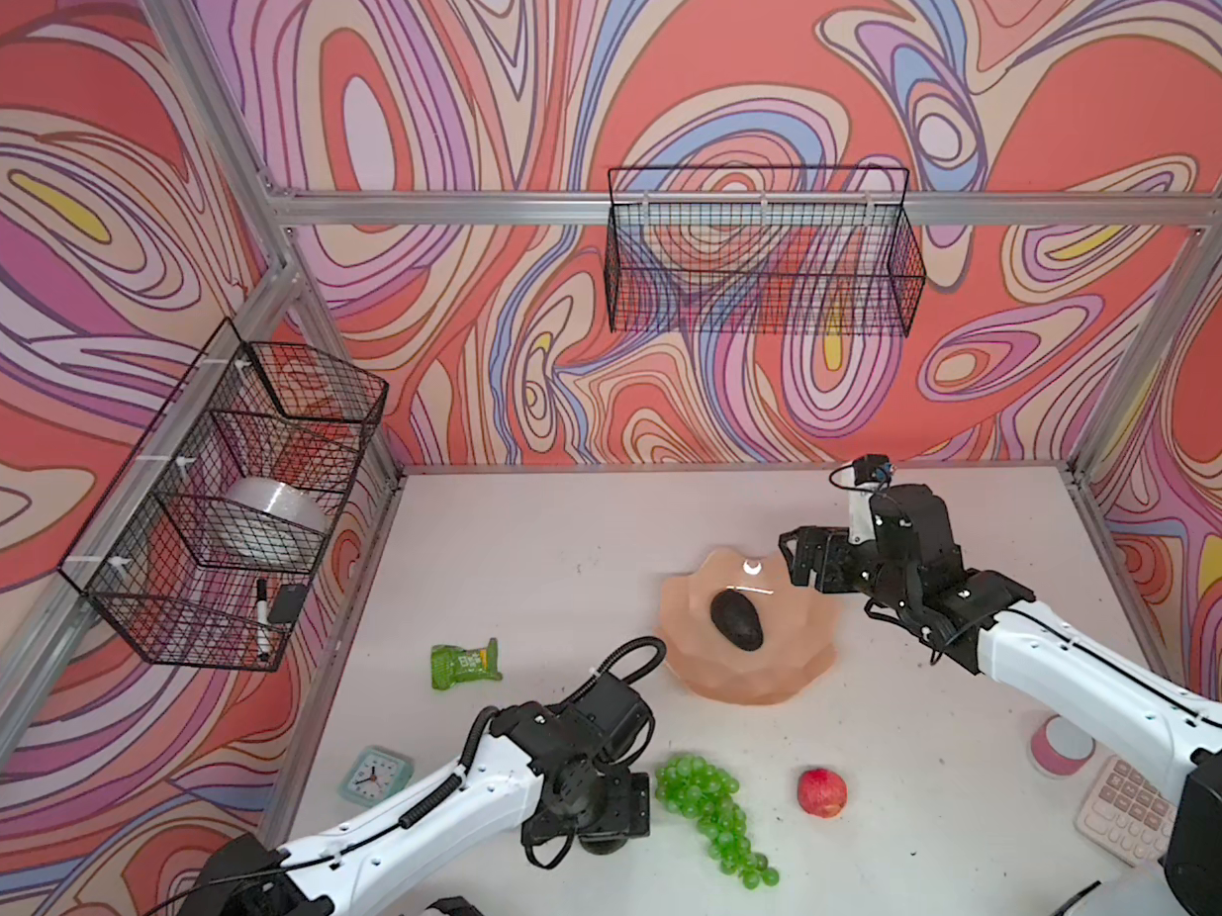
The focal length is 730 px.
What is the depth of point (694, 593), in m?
1.036
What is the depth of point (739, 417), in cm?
121.0
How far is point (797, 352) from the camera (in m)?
1.119
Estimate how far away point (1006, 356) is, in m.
1.134
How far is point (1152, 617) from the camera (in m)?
1.102
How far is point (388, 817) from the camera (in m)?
0.482
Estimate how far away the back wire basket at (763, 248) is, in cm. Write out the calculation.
Opposite edges: (763, 165), (763, 332)
Actual span ≈ 23.3 cm
Span in pixels = 332 - 165 = 167 px
Distance from the camera = focal length * actual span / span in pixels = 730 * 23.3 / 167 = 101.9 cm
